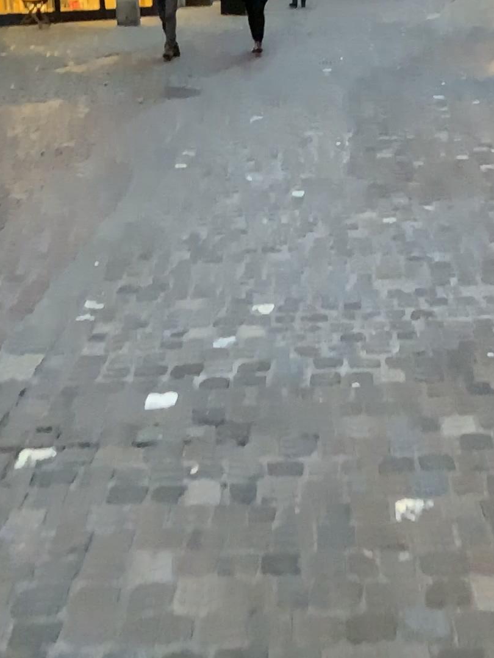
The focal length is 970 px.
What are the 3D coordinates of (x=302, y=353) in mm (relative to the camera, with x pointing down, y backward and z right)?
(82, -3258, 184)

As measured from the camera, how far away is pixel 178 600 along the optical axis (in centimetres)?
205

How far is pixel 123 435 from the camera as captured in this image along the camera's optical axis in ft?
9.14

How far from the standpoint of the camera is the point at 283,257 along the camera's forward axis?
4.21 meters

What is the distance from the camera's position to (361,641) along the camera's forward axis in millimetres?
1887

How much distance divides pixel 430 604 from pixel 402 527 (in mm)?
280

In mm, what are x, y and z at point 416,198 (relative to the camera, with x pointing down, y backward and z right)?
(-667, -4904, 863)

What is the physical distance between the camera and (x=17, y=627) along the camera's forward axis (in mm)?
2016

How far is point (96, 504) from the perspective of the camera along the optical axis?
8.00 feet

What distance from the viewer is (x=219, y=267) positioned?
416 cm

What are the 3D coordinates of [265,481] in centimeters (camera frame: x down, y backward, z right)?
(38, -248, 5)

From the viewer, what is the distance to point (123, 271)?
4179 mm

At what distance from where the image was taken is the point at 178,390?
3.06 meters
